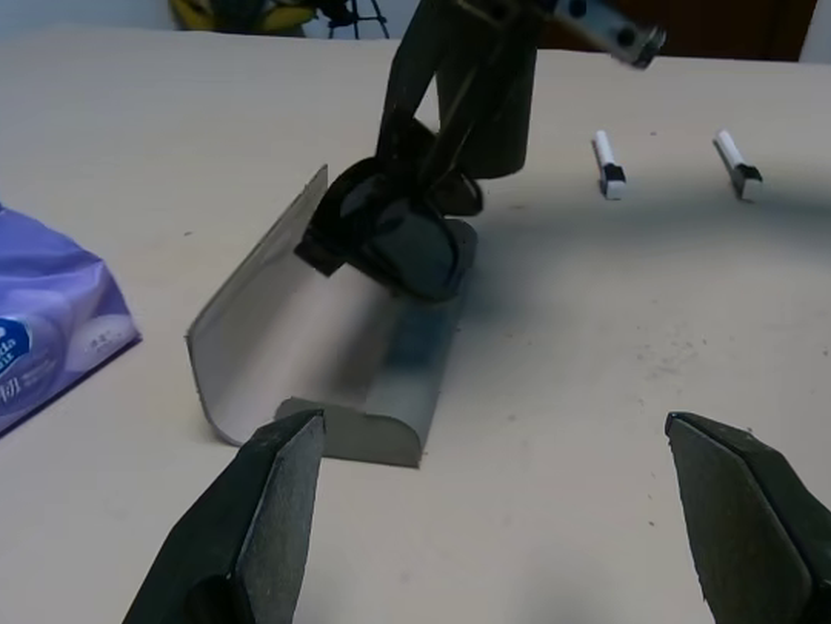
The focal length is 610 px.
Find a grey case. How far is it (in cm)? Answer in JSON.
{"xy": [331, 359], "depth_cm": 26.6}
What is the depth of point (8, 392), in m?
0.239
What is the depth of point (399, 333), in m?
0.246
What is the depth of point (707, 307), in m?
0.293
